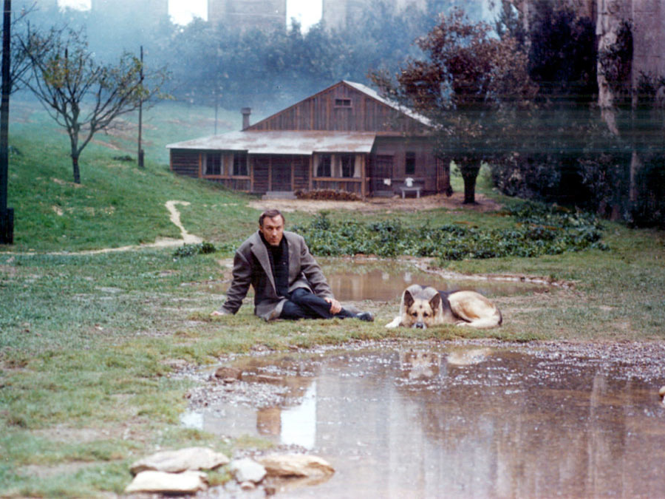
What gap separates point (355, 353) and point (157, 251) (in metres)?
12.2

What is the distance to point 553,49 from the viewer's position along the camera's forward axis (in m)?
34.2

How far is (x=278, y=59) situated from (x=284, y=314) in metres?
53.6

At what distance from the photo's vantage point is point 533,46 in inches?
1375

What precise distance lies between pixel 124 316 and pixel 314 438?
503 cm

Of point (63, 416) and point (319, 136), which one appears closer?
point (63, 416)

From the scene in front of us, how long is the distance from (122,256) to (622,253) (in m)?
12.4

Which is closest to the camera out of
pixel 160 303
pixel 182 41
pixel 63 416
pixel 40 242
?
pixel 63 416

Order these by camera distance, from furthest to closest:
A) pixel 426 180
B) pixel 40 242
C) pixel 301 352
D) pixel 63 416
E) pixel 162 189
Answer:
pixel 426 180 → pixel 162 189 → pixel 40 242 → pixel 301 352 → pixel 63 416

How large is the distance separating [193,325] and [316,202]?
94.2 ft

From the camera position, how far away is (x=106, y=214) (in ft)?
84.3

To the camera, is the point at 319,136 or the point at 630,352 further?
the point at 319,136

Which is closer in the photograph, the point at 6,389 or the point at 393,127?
the point at 6,389

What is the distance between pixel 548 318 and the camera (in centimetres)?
1001

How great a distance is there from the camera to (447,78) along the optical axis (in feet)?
116

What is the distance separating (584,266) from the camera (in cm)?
1640

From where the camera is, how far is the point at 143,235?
23.0 meters

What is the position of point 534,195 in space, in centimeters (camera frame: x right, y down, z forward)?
(979, -261, 3663)

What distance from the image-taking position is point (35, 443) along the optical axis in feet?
14.5

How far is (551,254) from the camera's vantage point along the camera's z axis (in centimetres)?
1879

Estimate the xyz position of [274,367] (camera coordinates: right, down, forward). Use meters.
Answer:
(-0.55, 1.12, 7.09)

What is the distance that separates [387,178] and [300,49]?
23.0m

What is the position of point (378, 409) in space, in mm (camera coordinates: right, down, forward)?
(356, 1237, 5811)
